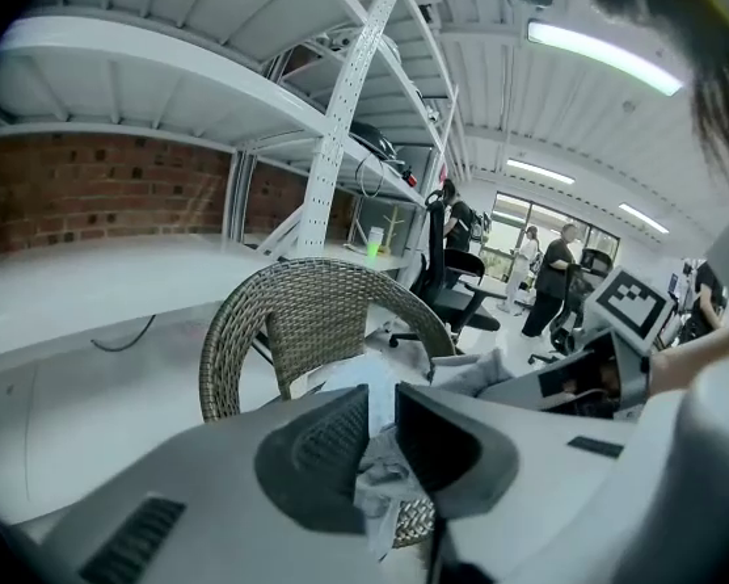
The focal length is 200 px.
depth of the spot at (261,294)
32.5 cm

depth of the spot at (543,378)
10.9 cm

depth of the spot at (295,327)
40.3 cm

